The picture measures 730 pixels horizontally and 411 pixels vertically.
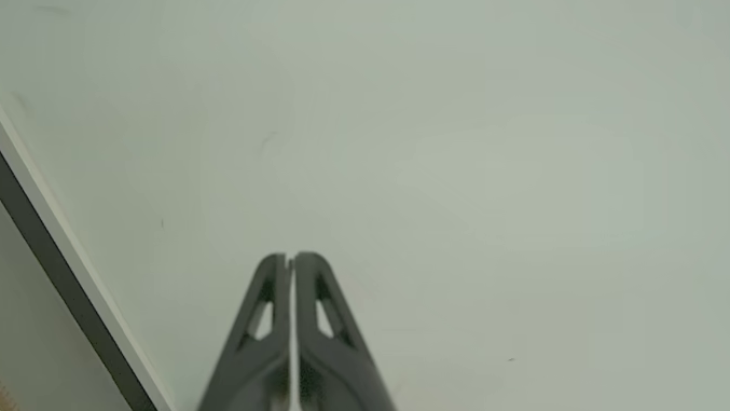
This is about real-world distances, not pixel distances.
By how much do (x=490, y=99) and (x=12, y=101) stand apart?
0.556m

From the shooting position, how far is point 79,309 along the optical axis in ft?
2.324

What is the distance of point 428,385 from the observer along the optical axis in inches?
31.35

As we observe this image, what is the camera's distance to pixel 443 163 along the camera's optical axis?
63.9cm

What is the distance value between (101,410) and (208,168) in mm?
426

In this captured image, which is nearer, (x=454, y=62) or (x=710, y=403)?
(x=454, y=62)

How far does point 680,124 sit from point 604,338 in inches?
11.84

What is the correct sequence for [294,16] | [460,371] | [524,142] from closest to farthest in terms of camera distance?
1. [294,16]
2. [524,142]
3. [460,371]

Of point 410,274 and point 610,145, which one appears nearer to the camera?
point 610,145

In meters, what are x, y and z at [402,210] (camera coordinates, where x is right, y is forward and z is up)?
(0.045, 0.664, -0.007)

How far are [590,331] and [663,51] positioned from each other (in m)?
0.369

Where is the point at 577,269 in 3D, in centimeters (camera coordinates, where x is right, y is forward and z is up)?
(26.6, 71.1, -8.2)

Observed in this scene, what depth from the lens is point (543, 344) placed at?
765 millimetres

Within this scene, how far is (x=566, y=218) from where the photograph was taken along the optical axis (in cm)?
67.7

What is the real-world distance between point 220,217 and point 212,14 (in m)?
0.246

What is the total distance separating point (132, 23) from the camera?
545mm

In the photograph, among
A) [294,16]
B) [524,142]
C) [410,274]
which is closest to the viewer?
[294,16]

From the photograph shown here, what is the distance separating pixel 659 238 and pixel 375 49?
420 mm

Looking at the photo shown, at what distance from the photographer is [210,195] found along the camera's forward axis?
2.107ft

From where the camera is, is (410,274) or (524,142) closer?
(524,142)

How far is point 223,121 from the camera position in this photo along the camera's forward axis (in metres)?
0.601

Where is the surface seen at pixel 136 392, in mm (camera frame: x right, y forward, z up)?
(-363, 783, -300)

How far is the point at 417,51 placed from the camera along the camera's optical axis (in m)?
0.579
